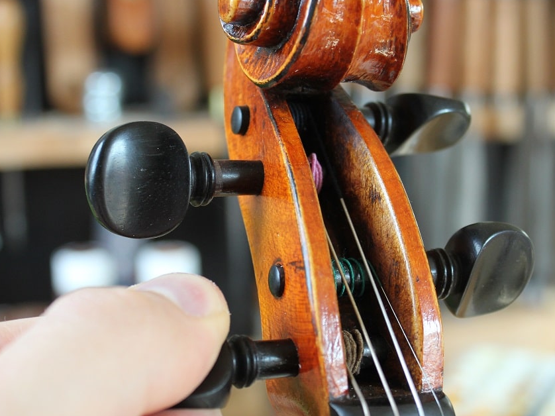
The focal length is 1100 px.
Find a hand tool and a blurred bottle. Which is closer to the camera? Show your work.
Hand tool: at (539, 140), depth: about 89.9 cm
Blurred bottle: at (166, 260), depth: about 80.1 cm
Compare the depths: 80.1 < 89.9
Answer: blurred bottle
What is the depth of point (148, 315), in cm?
41.1
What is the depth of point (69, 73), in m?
0.826
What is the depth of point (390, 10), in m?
0.441
